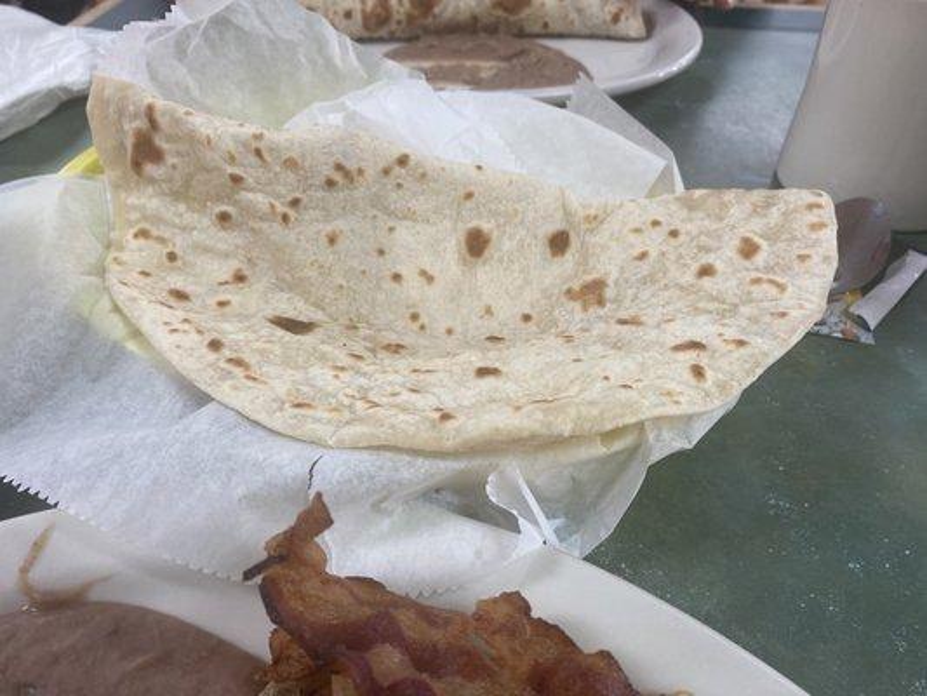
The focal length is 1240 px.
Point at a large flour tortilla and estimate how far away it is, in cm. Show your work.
Pixel: (439, 282)
Opposite edges: (115, 240), (804, 329)
Span in pixels = sqrt((804 - 115)**2 + (329 - 240)**2) = 695 px
Real span ~ 27.0 cm
Distance = focal length * real span / span in pixels = 1240 * 27.0 / 695 = 48.2 cm
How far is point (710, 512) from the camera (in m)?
0.458
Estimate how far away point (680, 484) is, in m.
0.468
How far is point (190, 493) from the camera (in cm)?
40.7
